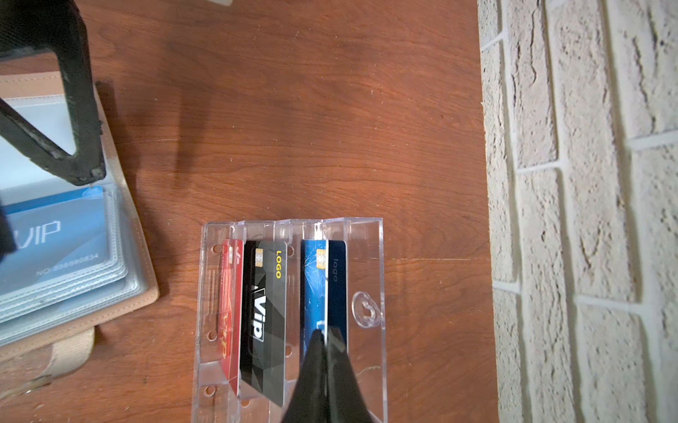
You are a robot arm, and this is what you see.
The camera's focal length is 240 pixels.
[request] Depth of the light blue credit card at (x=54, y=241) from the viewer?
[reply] 14.1 cm
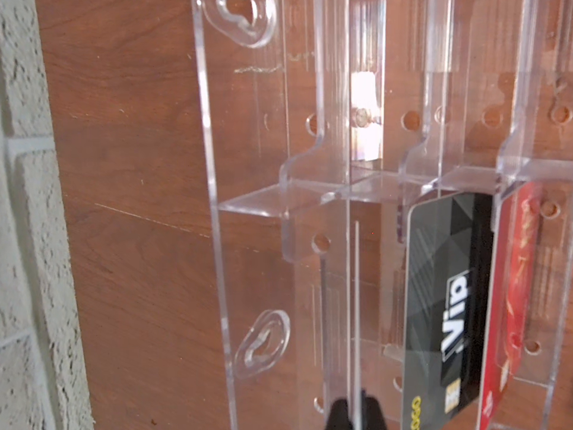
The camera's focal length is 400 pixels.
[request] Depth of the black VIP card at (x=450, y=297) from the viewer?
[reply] 12.9 cm
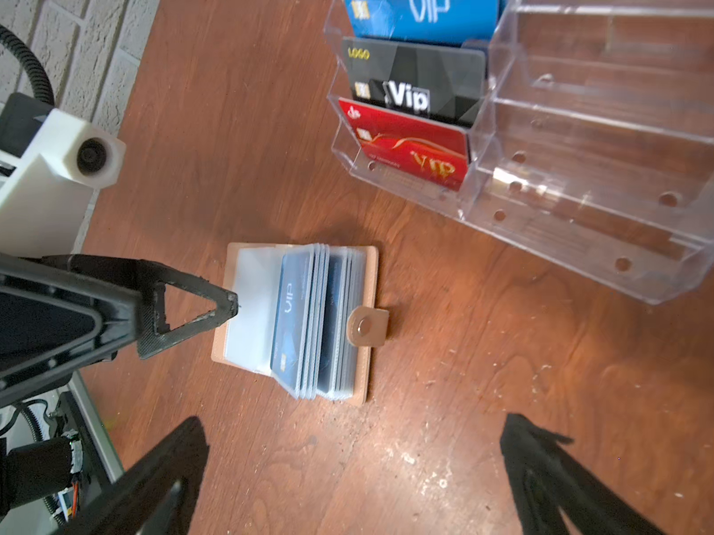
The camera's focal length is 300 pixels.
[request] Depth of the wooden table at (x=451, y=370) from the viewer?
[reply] 18.5 cm
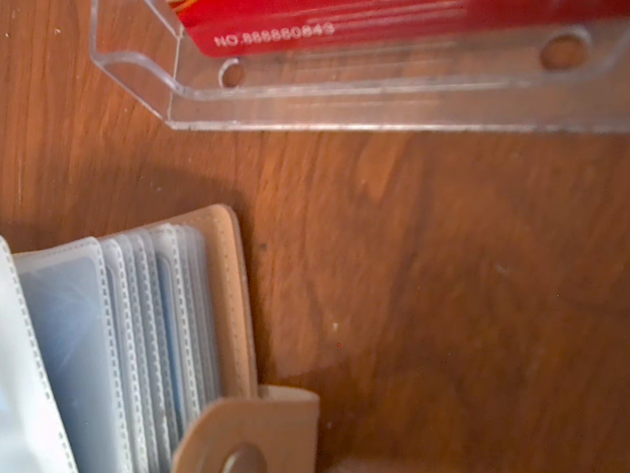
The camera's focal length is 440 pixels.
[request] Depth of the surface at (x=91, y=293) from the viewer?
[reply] 8.2 cm
